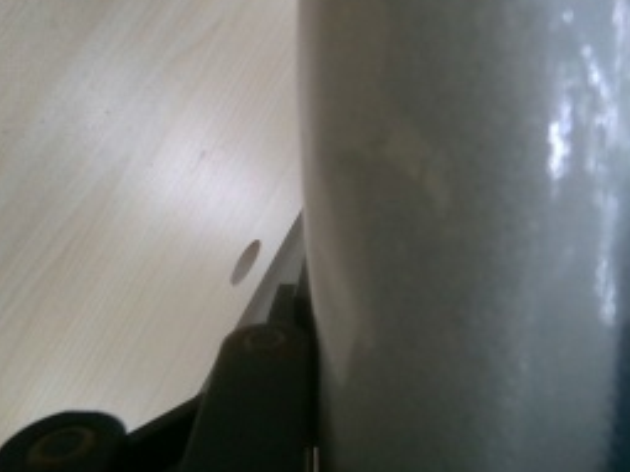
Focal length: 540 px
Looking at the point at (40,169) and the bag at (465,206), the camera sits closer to the bag at (465,206).
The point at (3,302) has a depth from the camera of 257 mm.
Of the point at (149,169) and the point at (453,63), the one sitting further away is the point at (149,169).
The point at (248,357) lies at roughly 76 mm from the camera.
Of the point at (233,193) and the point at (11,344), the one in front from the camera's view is the point at (11,344).
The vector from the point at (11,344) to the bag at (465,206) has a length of 280 mm.
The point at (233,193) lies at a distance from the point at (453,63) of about 396 mm.
